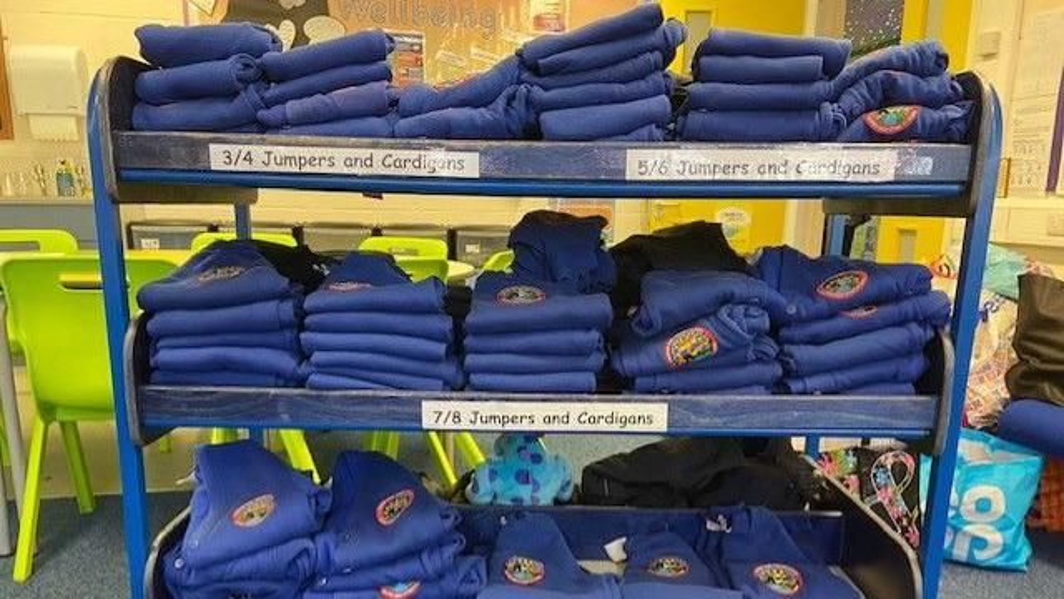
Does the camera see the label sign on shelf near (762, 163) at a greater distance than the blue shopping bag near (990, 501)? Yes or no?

no

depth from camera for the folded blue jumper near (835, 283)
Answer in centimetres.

100

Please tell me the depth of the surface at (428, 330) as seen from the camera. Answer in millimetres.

952

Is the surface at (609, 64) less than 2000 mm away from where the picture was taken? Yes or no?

yes

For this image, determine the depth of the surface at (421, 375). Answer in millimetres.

956

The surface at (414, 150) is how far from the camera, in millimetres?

898

